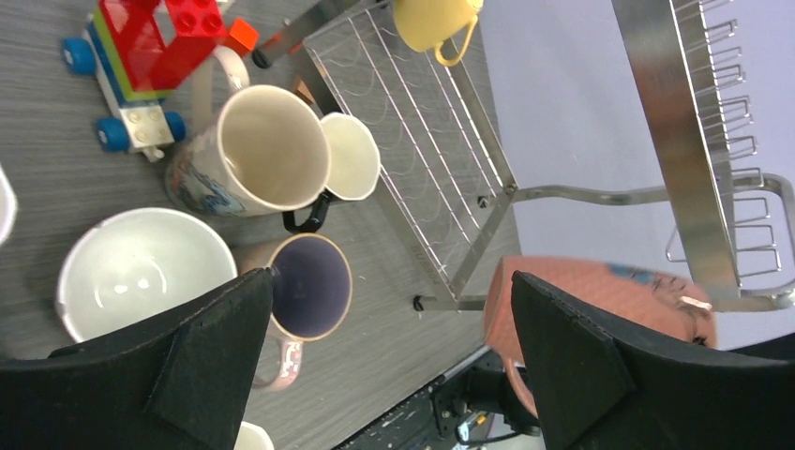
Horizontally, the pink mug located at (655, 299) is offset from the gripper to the right.
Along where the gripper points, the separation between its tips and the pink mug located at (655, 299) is two centimetres.
